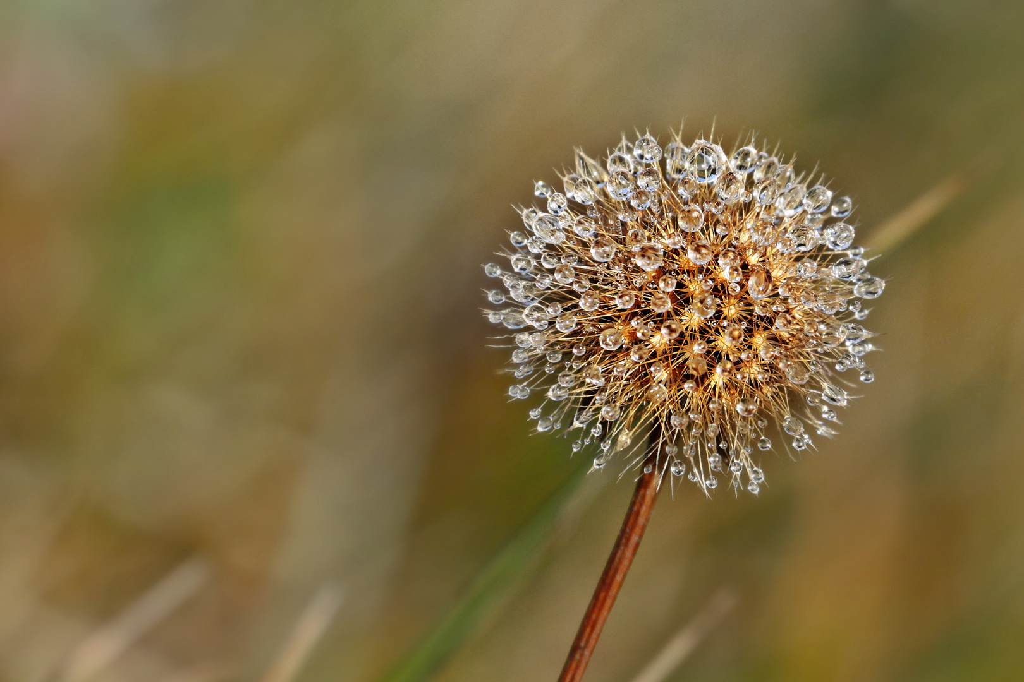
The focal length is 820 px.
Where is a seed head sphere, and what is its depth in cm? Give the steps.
Location: (687, 305)
Edges: (487, 293), (868, 333)
Span in the image = √((868 − 487)² + (333 − 293)²) = 383 px
True span ≈ 2.0 cm
Depth = focal length × true span / span in the image = 820 × 2.0 / 383 = 4.3 cm
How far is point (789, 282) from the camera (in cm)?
4.2
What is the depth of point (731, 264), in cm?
4.2
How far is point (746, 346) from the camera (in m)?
0.04
